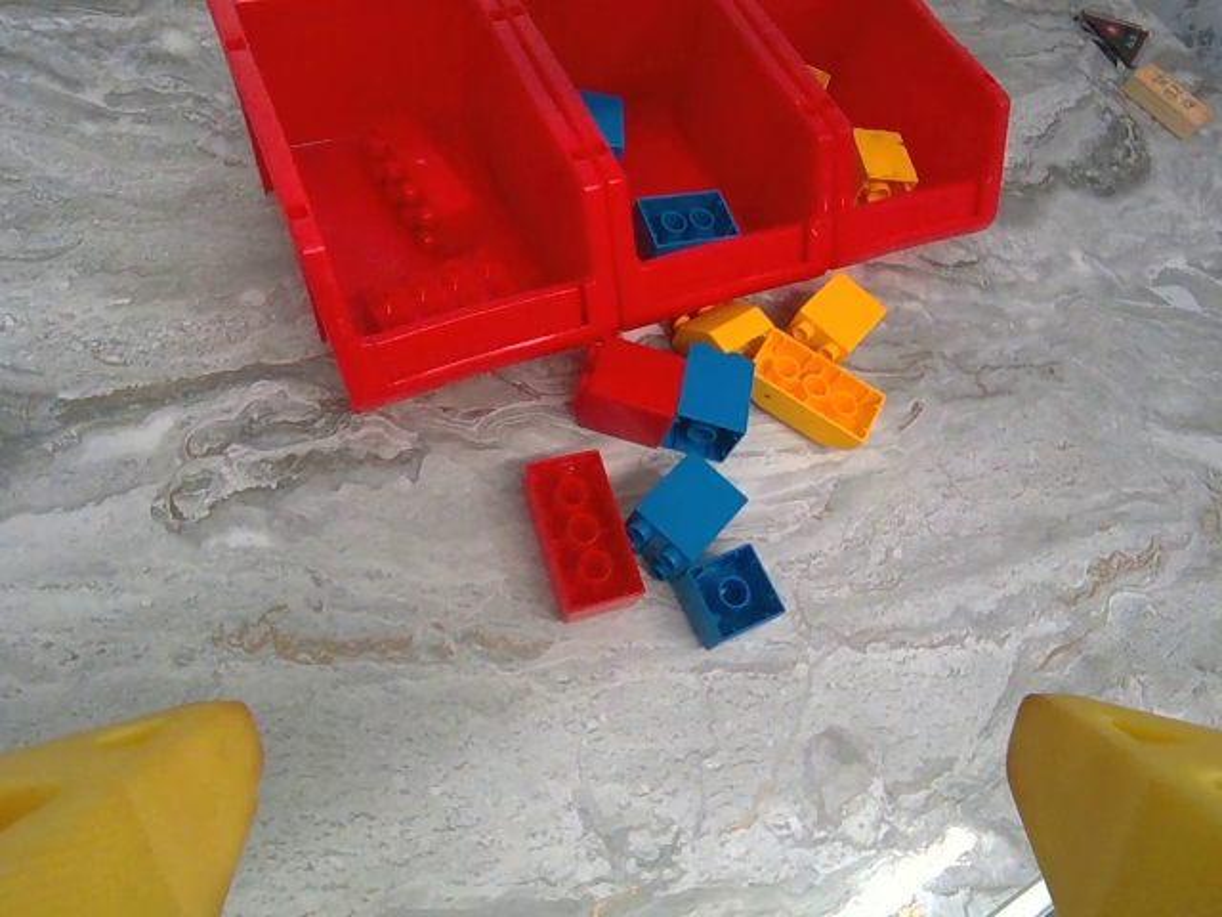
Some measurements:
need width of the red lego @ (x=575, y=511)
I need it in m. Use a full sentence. The red lego @ (x=575, y=511) is roughly 0.034 meters across.
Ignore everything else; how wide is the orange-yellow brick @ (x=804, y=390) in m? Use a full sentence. For the orange-yellow brick @ (x=804, y=390), the width is 0.037 meters.
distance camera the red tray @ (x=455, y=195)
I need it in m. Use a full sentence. The estimated depth of the red tray @ (x=455, y=195) from the camera is 0.344 meters.
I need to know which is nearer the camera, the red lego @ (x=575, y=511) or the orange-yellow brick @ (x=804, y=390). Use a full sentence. In the depth comparison of the red lego @ (x=575, y=511) and the orange-yellow brick @ (x=804, y=390), the closer one is the red lego.
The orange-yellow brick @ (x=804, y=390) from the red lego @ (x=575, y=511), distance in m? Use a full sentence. Measured in 3D, the distance from the orange-yellow brick @ (x=804, y=390) to the red lego @ (x=575, y=511) is 0.127 meters.
